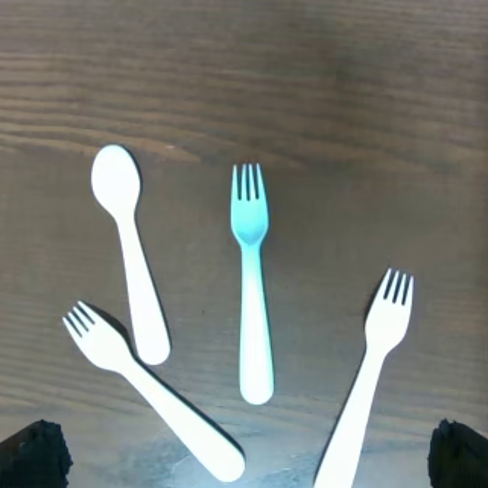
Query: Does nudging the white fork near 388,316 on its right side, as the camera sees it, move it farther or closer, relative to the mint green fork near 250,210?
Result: Closer
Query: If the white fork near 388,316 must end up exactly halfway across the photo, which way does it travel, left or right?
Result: Left
